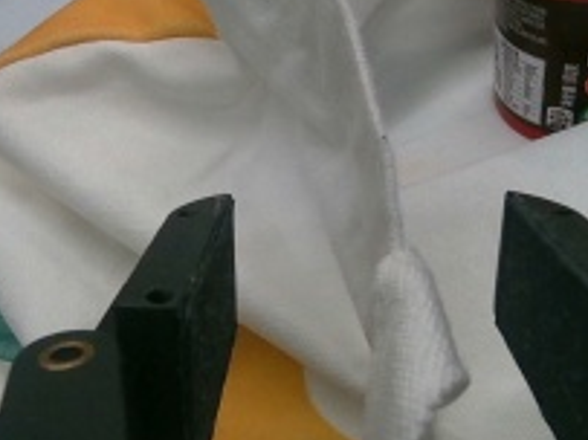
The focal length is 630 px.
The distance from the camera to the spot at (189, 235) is 9 cm.
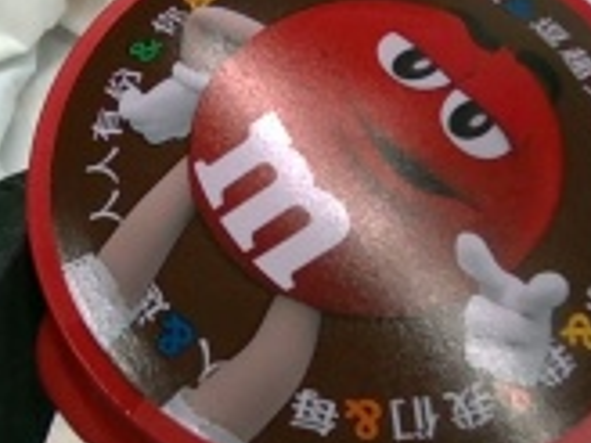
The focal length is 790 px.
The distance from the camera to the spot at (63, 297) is 7 cm.
